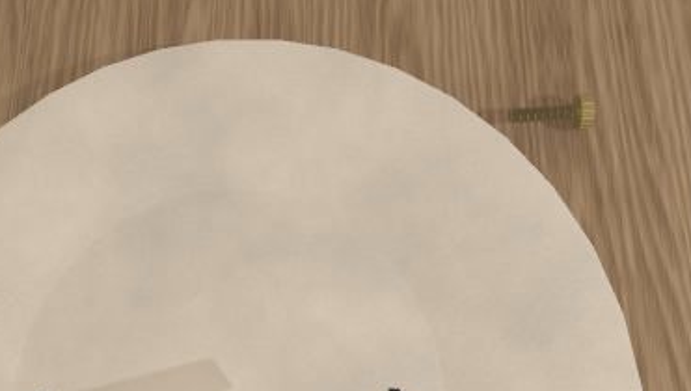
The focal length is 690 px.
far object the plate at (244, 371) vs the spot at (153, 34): The spot at (153, 34)
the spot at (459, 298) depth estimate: 9 inches
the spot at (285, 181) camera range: 9 inches
